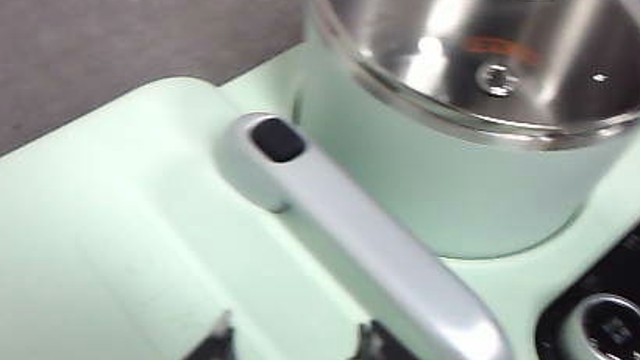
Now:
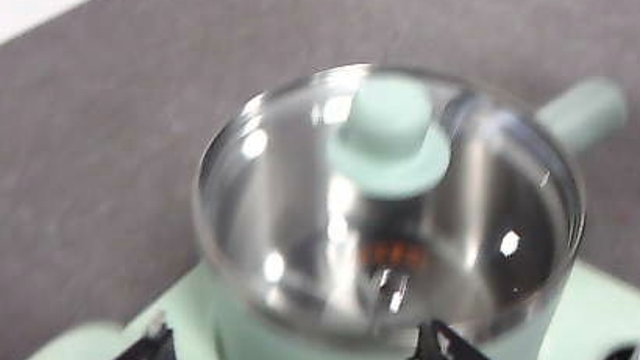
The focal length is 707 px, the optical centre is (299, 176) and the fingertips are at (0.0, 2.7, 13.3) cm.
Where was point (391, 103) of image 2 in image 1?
out of view
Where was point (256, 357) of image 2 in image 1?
[344, 128]
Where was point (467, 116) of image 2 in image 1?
out of view
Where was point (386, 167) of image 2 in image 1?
out of view
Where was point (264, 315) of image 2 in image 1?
[369, 81]
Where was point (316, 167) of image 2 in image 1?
out of view
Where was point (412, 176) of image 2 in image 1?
out of view
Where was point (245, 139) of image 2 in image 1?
out of view
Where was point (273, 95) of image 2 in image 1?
out of view
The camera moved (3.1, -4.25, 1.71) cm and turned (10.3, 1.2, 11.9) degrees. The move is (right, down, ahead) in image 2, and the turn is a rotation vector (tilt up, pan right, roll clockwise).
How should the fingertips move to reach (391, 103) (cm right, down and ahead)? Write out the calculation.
Match in image 1: out of view, so can't triangulate
Depth by eye ≈ 26.5 cm
Right of the camera = (x - centre x) * depth / focal length = (391 - 299) * 26.5 / 707 = 3.4 cm
Down from the camera = (y - centre y) * depth / focal length = (103 - 176) * 26.5 / 707 = -2.7 cm
From the fingertips = (right, down, depth) - fingertips = (3.4, -2.7, 26.5) - (0.0, 2.7, 13.3) = (3.4, -5.4, 13.2) cm
Is that point where the fingertips would close? no
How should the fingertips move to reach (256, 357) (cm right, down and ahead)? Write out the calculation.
Match in image 1: (344, 128)
Lens distortion: small
Corrected for the turn = (344, 128) rotated by (-10.3, -1.2, -11.9) degrees = (332, 248)
Parallax in y = 248 - 357 = -109 px
Pixels from centre = 248 - 176 = 72 px
Depth = (focal length * move down - pixels from centre * move ahead) / parallax = (707 * (-4.25) - 72 * 1.71) / (-109) = (-3004.75 - 123.12) / (-109) = -3127.87 / (-109) = 28.7 cm
Right of the camera = (x - centre x) * depth / focal length = (256 - 299) * 28.7 / 707 = -1.7 cm
Down from the camera = (y - centre y) * depth / focal length = (357 - 176) * 28.7 / 707 = 7.3 cm
From the fingertips = (right, down, depth) - fingertips = (-1.7, 7.3, 28.7) - (0.0, 2.7, 13.3) = (-1.7, 4.6, 15.4) cm
Is that point where the fingertips would close? no
